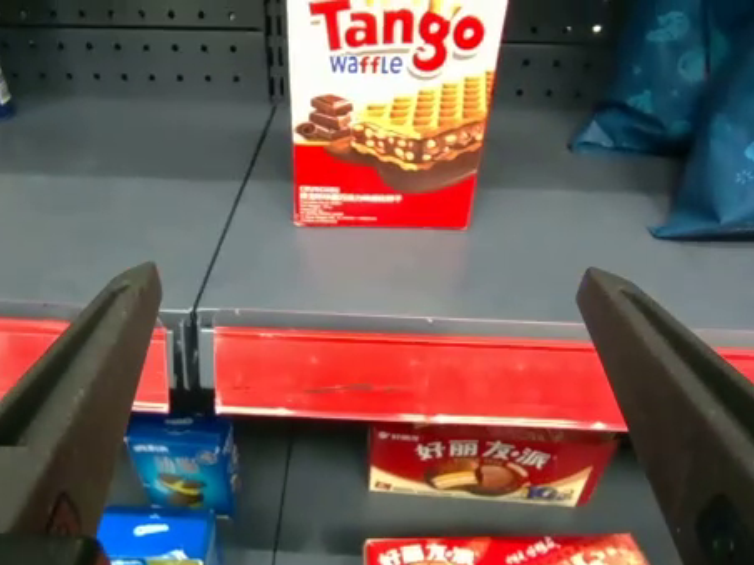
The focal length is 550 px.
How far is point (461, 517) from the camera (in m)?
0.648
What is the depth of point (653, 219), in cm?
34.5
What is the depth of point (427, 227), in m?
0.333
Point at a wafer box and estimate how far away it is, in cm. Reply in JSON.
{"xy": [387, 109], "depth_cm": 28.8}
